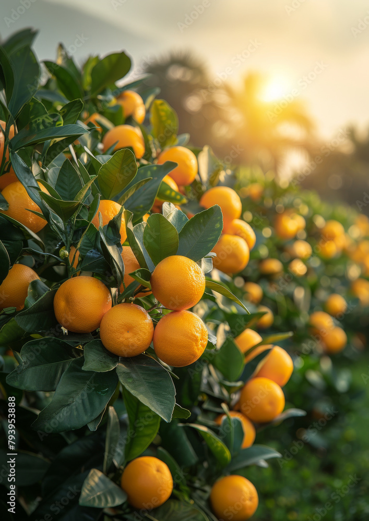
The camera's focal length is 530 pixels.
**What's the distance from my viewpoint to the ripe orange @ [81, 304], in centimeters?**
Around 55.4 centimetres.

**camera to the cluster of oranges @ [232, 231] distance pls
Answer in centimeters.**
Around 83.9 centimetres.

**Is the camera more than 37 centimetres away from the green leaf @ [76, 398]?**
Yep.

**How far is it from the orange fruit @ [180, 338] over to the green leaf @ [76, 398], in centimeters?**
Around 12.3 centimetres.

**Say the depth of the orange fruit @ [180, 338]. Answer in centimeters.**
Around 55.9 centimetres.

**Need to know how much deeper the spot at [30, 123] is than the spot at [119, 339]. Answer in centimeters.**
Around 10.6 centimetres.

**distance the cluster of oranges @ [232, 231] and the ripe orange @ [81, 304]
Answer in centimeters.**
Around 35.1 centimetres.

**Estimate the distance from the camera to the spot at [58, 440]. Answer in centimeters.**
Around 80.8 centimetres.

